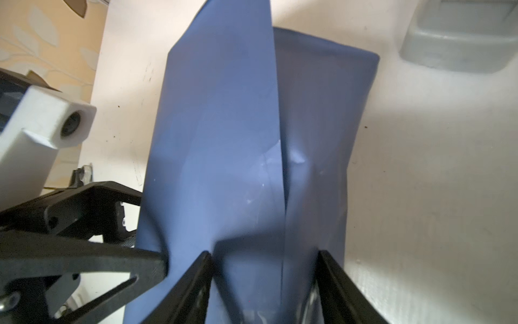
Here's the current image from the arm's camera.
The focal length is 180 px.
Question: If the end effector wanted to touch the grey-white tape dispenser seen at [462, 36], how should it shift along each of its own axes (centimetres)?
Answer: The TCP reaches the grey-white tape dispenser seen at [462, 36] after a tool-frame translation of 9.9 centimetres right, 9.8 centimetres up and 4.4 centimetres forward.

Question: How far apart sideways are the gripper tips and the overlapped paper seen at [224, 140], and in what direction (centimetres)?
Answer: Roughly 2.0 centimetres left for the overlapped paper seen at [224, 140].

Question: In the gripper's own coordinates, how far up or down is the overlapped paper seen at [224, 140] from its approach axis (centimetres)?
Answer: For the arm to point straight at the overlapped paper seen at [224, 140], its up/down shift in the gripper's own frame is 5.5 centimetres up.

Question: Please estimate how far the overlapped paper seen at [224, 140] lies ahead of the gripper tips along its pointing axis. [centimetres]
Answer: 2.2 centimetres in the pointing direction.

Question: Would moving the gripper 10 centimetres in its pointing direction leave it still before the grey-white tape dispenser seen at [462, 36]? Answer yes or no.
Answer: No.

